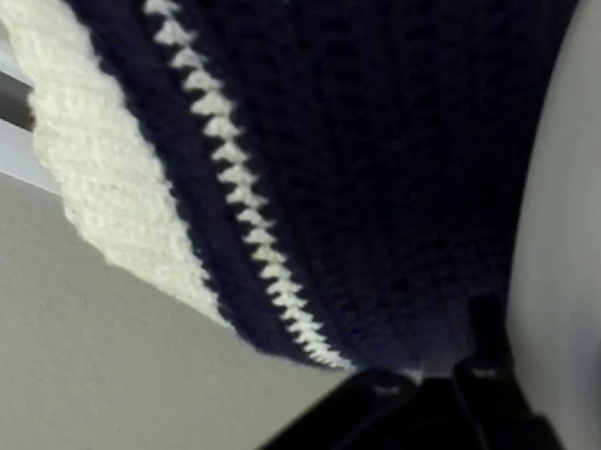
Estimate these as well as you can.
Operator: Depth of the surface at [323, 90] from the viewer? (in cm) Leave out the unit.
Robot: 15.3
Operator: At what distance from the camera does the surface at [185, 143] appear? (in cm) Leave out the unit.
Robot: 17.0
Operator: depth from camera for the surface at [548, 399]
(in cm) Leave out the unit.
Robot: 13.5
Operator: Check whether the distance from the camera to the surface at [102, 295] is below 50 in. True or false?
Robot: true
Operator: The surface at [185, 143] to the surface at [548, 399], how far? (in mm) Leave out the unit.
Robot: 104
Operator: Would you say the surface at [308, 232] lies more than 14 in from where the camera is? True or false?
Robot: false
